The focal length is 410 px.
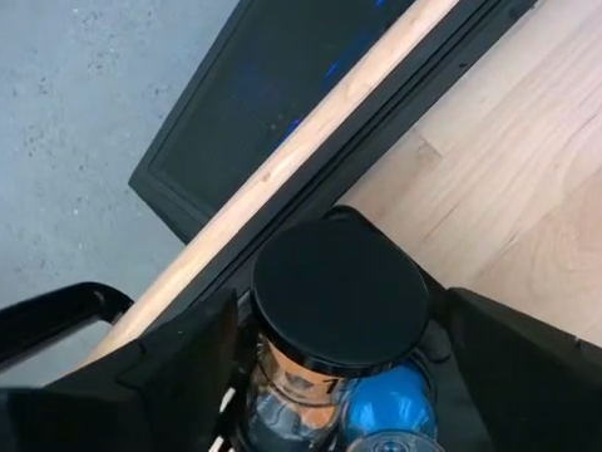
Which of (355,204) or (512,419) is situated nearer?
(512,419)

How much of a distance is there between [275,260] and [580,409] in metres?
0.068

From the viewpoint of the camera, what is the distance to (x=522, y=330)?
0.077 m

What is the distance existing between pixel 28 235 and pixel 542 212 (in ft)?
4.394

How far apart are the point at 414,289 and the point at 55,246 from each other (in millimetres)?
1283

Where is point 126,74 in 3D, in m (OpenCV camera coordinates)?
(-0.461, -0.397, 1.068)

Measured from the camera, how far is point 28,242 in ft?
3.835

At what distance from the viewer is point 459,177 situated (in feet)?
0.549

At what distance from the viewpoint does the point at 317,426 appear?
4.45 inches

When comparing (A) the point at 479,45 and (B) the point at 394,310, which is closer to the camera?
(B) the point at 394,310

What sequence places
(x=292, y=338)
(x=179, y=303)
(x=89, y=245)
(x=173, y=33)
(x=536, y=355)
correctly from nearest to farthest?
(x=536, y=355)
(x=292, y=338)
(x=179, y=303)
(x=173, y=33)
(x=89, y=245)

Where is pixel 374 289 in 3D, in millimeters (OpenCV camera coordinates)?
(18, 16, 101)

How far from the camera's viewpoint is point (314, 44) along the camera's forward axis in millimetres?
498

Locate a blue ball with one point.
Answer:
(390, 404)

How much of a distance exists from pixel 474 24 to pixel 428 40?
0.057 ft

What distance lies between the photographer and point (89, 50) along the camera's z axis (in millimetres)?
1076

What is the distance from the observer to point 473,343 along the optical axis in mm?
91

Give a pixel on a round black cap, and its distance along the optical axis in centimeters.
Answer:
[335, 295], 9.9 centimeters

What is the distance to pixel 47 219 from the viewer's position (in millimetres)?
1150
